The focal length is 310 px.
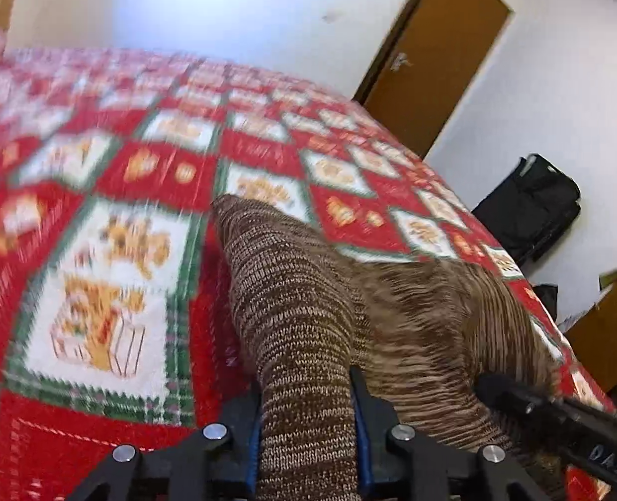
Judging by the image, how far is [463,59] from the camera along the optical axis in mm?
1856

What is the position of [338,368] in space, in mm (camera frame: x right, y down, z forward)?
(10, 38, 94)

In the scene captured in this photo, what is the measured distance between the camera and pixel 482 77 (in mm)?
1962

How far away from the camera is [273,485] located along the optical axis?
6.3cm

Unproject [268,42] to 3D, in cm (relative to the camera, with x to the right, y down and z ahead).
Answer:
(-18.5, -102.2, 123.0)

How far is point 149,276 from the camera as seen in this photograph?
0.483ft

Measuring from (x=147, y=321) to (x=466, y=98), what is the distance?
2791mm

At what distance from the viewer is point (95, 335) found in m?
0.109

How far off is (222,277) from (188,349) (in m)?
0.052

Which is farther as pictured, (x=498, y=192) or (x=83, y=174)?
(x=498, y=192)

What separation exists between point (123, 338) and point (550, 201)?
193.2cm

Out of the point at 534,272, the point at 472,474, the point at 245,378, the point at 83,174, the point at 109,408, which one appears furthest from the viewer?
the point at 534,272

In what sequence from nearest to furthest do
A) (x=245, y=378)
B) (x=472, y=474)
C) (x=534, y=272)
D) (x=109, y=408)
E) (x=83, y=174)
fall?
(x=472, y=474), (x=109, y=408), (x=245, y=378), (x=83, y=174), (x=534, y=272)

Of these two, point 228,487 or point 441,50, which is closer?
point 228,487

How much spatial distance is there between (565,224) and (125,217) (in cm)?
188.1

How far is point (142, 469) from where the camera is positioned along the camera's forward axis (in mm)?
54

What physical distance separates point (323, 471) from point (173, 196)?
0.199 metres

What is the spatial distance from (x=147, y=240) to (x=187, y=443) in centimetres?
13.3

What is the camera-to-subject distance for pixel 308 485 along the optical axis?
0.063 meters

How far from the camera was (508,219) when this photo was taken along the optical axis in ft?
5.145

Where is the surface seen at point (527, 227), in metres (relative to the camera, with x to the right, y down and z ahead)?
(1.249, -0.180, 1.431)

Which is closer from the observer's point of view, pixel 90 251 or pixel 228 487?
pixel 228 487

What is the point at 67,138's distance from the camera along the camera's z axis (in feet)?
0.671
